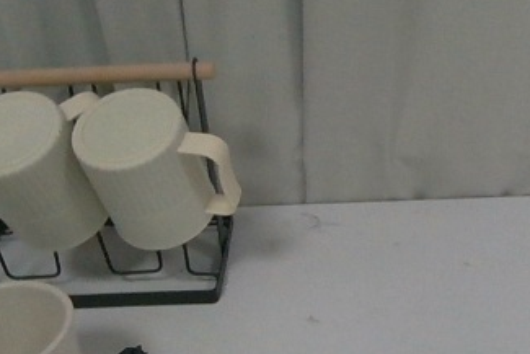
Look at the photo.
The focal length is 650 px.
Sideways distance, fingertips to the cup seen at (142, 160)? Left by 131 mm.
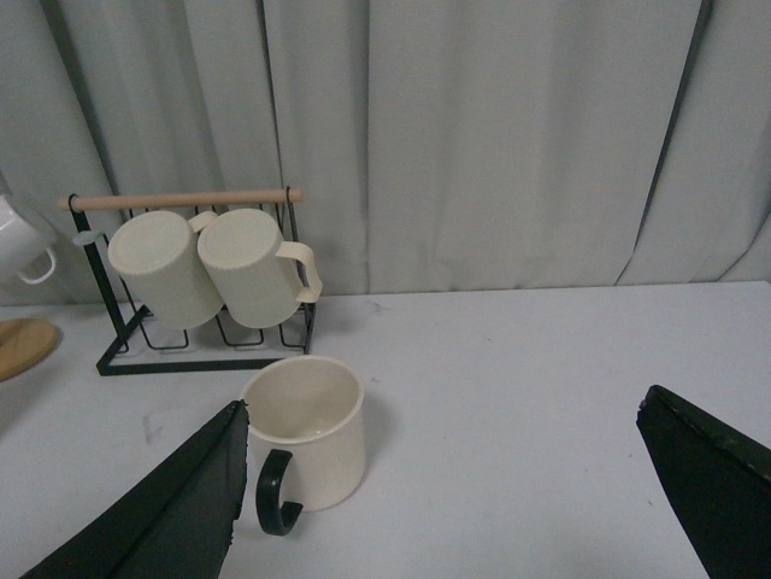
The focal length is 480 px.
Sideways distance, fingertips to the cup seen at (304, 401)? Left by 81 mm.
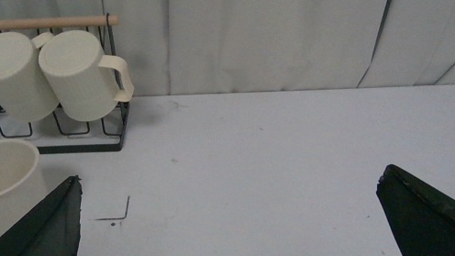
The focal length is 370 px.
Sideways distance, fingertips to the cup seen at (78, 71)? Left by 131 mm.
